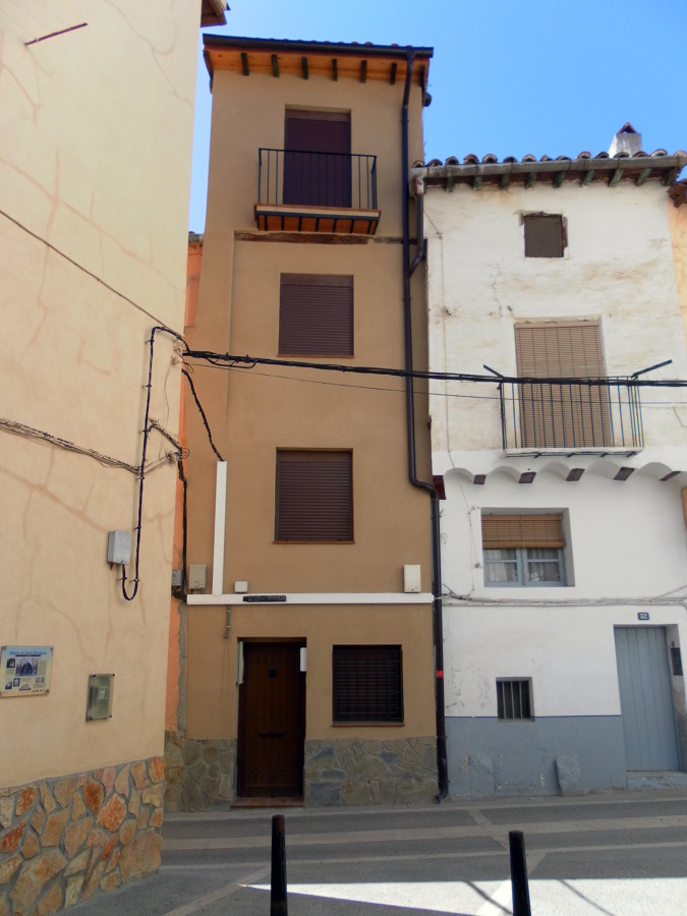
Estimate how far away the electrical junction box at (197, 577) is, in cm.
1022.1
